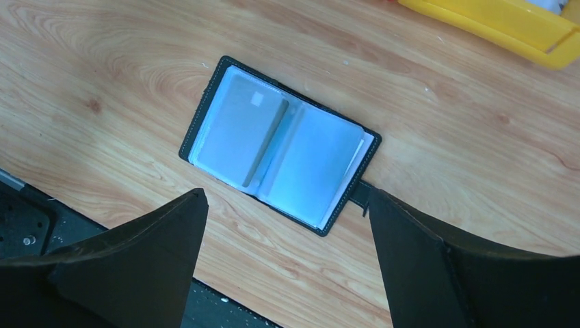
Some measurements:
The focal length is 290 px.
Operator: Work out how far point [424, 17] is from the camera's viewpoint. In m, please. Return JSON.
Robot: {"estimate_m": 0.231}
Operator: Distance of point [372, 156] from the lens, in m? Return JSON.
Robot: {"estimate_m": 0.248}
Operator: Say the depth of point [295, 63]. In m, please. Return JSON.
Robot: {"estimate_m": 0.253}
Operator: Camera-to-point [326, 185] range, in m? Return JSON.
Robot: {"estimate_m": 0.255}
Operator: How far away from the viewer does point [29, 235] sit, in m? Return JSON.
Robot: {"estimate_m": 0.319}
Operator: What's the distance to point [365, 29] from the camera position, in m? Return JSON.
Robot: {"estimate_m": 0.240}
Operator: How far from the camera would you say point [544, 52] is, in m? Return JSON.
Robot: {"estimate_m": 0.191}
